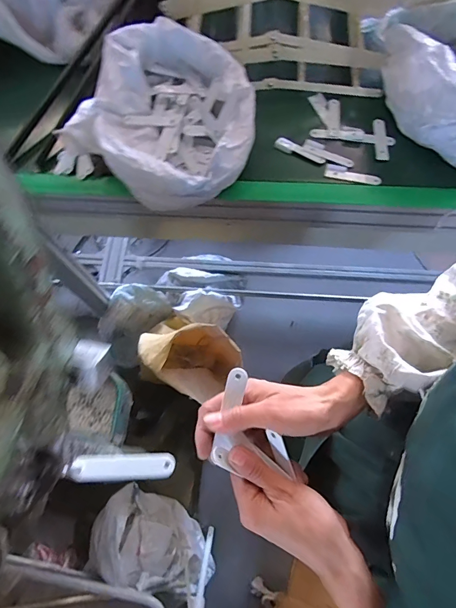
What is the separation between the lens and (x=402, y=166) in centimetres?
67.9

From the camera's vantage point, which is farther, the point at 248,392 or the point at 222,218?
the point at 222,218

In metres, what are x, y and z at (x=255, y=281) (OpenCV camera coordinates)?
(0.105, -0.086, 1.410)

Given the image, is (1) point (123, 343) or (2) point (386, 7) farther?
(1) point (123, 343)

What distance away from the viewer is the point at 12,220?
0.15 m

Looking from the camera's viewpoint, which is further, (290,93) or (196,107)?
(290,93)

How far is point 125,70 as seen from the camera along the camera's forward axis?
622 mm

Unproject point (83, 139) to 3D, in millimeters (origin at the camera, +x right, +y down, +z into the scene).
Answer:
(-249, -284, 633)

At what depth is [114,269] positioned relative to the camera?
1450mm

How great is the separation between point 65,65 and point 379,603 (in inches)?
40.74

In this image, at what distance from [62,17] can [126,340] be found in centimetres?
94.8

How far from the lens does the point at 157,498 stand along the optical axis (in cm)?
110.8

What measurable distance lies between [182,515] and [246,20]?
4.301ft

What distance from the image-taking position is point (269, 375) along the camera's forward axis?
143.9cm

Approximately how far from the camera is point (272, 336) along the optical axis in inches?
56.56

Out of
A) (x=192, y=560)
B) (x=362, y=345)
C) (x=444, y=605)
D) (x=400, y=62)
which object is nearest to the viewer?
(x=444, y=605)

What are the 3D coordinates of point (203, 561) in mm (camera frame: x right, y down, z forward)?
(-70, 755, 1078)

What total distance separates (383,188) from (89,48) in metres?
0.68

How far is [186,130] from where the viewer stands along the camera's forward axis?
652mm

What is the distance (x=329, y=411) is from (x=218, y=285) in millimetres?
1093

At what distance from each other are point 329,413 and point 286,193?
46.3 centimetres

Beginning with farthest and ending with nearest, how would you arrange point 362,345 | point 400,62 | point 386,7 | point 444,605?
1. point 386,7
2. point 400,62
3. point 362,345
4. point 444,605

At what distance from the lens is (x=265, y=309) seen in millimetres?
1414
